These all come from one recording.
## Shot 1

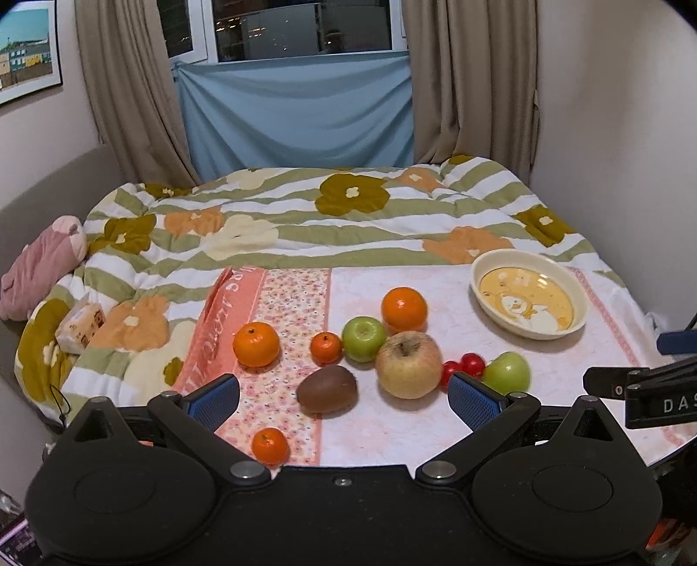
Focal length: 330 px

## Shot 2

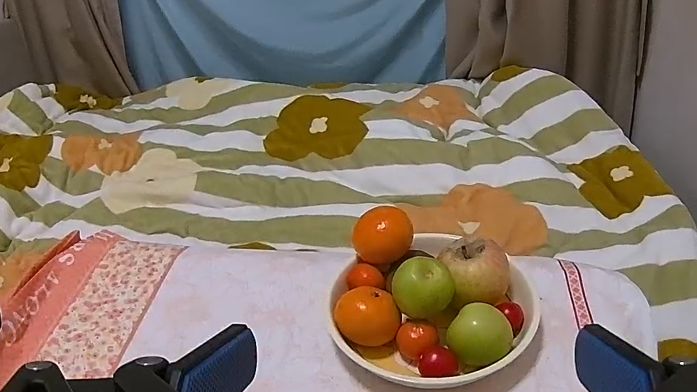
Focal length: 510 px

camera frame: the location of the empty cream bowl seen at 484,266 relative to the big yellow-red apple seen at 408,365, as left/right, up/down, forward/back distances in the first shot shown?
16.3 cm to the right, 12.1 cm up, 17.5 cm forward.
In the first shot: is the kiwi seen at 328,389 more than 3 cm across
Yes.
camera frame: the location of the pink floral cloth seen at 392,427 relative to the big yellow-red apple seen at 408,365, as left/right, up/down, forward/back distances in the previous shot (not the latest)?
1.3 cm to the left, 7.0 cm down, 0.9 cm forward.
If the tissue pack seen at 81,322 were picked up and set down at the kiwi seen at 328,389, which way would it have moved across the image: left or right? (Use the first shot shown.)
Right.
